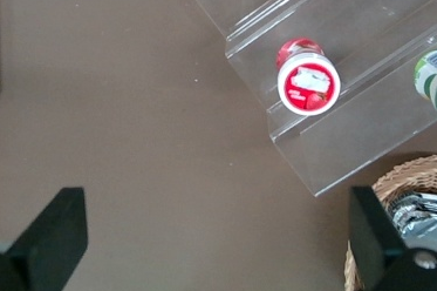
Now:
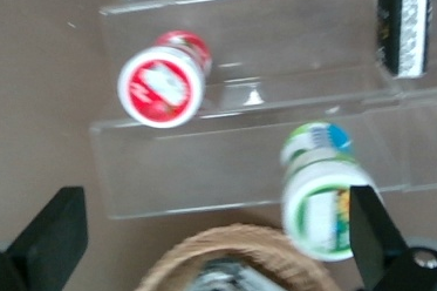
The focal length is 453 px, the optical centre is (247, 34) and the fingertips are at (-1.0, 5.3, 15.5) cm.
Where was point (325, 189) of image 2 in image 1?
out of view
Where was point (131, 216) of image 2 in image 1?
[328, 187]
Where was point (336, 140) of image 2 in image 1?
out of view
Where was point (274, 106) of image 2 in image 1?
[390, 57]
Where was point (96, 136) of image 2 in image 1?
[276, 143]
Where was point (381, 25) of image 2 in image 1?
out of view
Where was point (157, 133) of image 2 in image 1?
[320, 117]
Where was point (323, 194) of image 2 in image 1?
out of view
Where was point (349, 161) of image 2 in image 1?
out of view
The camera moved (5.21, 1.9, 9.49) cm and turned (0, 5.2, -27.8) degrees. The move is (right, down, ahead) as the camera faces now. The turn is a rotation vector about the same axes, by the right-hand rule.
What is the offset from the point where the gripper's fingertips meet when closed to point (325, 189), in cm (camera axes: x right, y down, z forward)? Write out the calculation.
In image 1: out of view, so can't triangulate
Estimated depth ≈ 25.3 cm
Right of the camera = (x − centre x) × depth ÷ focal length = (325 − 247) × 25.3 ÷ 453 = 4.4 cm
Down from the camera = (y − centre y) × depth ÷ focal length = (189 − 34) × 25.3 ÷ 453 = 8.7 cm
Offset = (right, down, depth) − fingertips = (4.4, 8.7, 25.3) − (-1.0, 5.3, 15.5) = (5.4, 3.4, 9.8) cm
Would the fingertips close on that exact spot? no
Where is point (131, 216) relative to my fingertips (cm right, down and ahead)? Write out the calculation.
In image 1: (328, 187)
Lens distortion: small
With the camera's turn undone = (328, 187) rotated by (0, -5.2, 27.8) degrees = (208, 197)
Disparity in x = 208 − 131 = 77 px
Pixels from centre = 208 − 247 = -39 px
Depth = (focal length × move right − pixels from centre × move ahead) ÷ disparity = (453 × 5.21 − (-39) × 9.49) ÷ 77 = (2360.13 − (-370.11)) ÷ 77 = 2730.24 ÷ 77 = 35.5 cm
Right of the camera ≈ -9.2 cm
Down from the camera ≈ 14.4 cm
Offset = (right, down, depth) − fingertips = (-9.2, 14.4, 35.5) − (-1.0, 5.3, 15.5) = (-8.2, 9.1, 20.0) cm
Would the fingertips close on that exact spot? no
